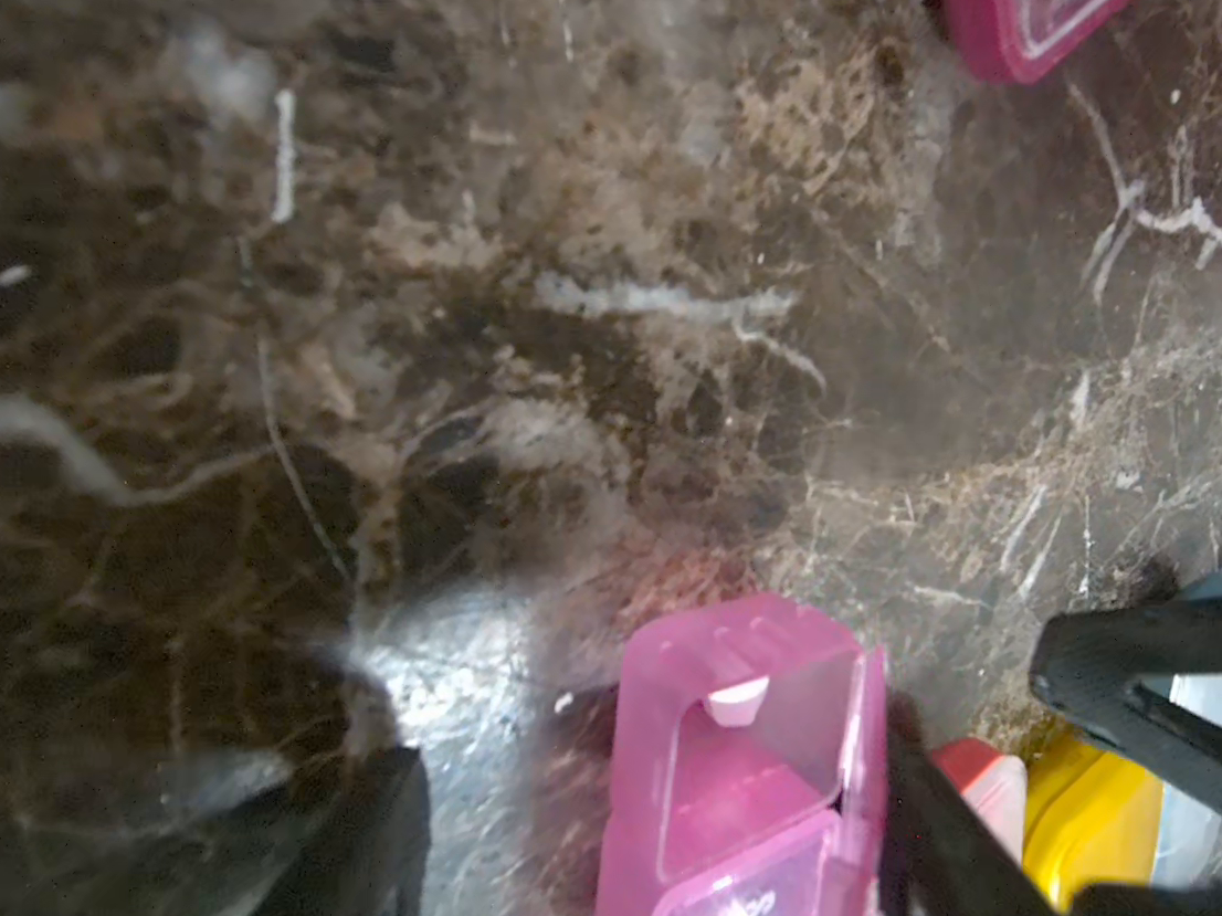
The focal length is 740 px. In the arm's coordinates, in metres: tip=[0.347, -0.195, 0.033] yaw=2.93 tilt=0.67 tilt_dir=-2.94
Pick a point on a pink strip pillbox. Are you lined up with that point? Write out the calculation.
Pink strip pillbox: at (734, 809)
Where the gripper would land if it went straight down: (617, 758)
Gap right in the image: about 0.016 m
Gap up in the image: about -0.011 m
Image right, in the arm's axes = (cos(yaw), sin(yaw)) = (cos(2.93), sin(2.93)) = (-0.978, 0.210)
Image up, in the arm's axes = (-sin(yaw), cos(yaw)) = (-0.210, -0.978)
Move = gap right * image right + gap up * image up = 0.016 * (-0.978, 0.210) + (-0.011) * (-0.210, -0.978) = (-0.013, 0.014) m
Target = tip + move = (0.347, -0.195) + (-0.013, 0.014) = (0.334, -0.181) m
Length of the move = sqrt((-0.013)^2 + 0.014^2) = 0.019 m
Lined up (within 0.02 m)? 0.019 < 0.02, so yes
